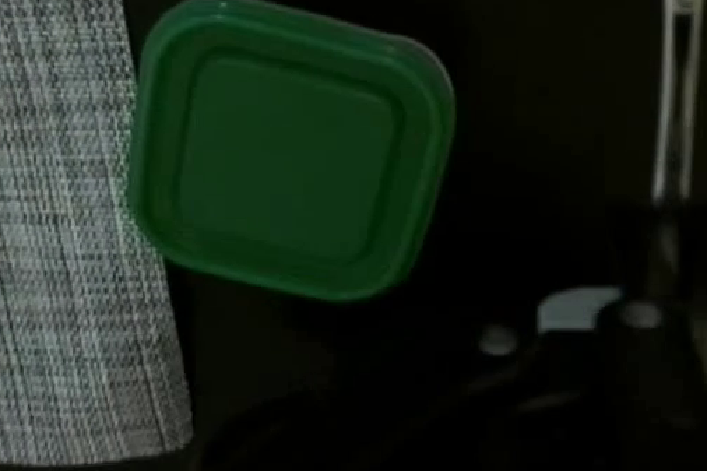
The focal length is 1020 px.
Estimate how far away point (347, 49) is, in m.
0.283
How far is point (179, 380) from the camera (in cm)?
37.5
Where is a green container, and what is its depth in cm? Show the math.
Location: (294, 102)
Edges: (136, 112), (438, 188)
Size in pixels = √((438 - 136)² + (188 - 112)²) = 311 px
Physical size ≈ 8.9 cm
Depth = focal length × physical size / size in pixels = 1020 × 8.9 / 311 = 29.2 cm
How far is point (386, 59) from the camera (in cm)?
28.4
